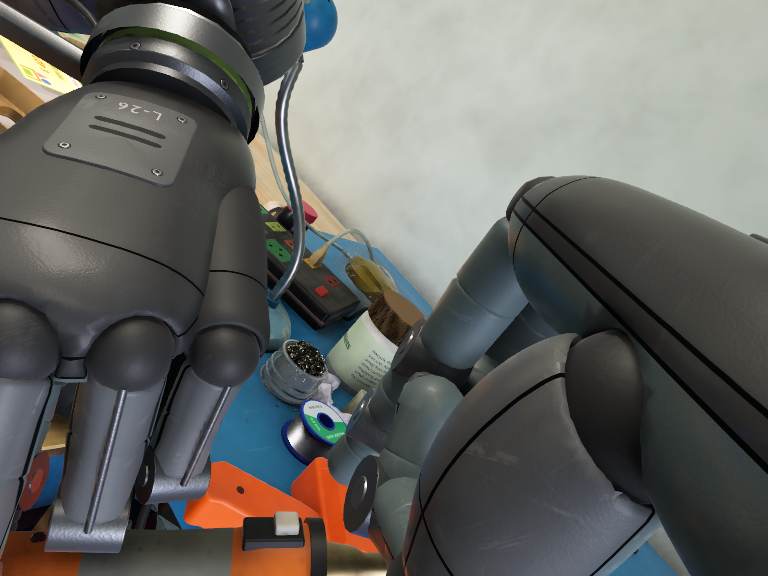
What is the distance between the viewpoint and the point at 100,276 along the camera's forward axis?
5.21 inches

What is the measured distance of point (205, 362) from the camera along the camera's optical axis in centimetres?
14.6

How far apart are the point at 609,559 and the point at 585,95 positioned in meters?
1.18

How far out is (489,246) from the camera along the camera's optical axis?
150 millimetres

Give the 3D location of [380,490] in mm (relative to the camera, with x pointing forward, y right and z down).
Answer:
(142, -1, 49)

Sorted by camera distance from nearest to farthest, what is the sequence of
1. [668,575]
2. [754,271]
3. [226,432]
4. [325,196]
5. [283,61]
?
[754,271], [283,61], [226,432], [668,575], [325,196]

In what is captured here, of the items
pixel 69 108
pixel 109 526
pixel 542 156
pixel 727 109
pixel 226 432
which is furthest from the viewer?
pixel 542 156

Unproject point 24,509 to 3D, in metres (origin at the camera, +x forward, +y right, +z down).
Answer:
(0.196, -0.121, 0.074)

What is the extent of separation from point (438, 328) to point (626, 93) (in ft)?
3.61

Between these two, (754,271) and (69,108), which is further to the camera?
(69,108)

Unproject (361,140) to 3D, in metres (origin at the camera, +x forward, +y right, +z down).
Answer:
(1.371, -0.053, -0.347)

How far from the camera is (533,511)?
0.280ft

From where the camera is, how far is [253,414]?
0.53 m

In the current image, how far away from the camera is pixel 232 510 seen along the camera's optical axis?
372 mm

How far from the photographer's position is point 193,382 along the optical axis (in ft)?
0.50

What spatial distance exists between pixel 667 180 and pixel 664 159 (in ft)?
0.13

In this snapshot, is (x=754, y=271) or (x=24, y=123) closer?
(x=754, y=271)

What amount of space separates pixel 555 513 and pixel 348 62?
1449 mm

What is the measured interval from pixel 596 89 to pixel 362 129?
1.718 feet

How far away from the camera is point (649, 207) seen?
4.07 inches

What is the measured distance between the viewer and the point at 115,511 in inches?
5.99

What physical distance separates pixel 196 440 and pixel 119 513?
2.7 centimetres
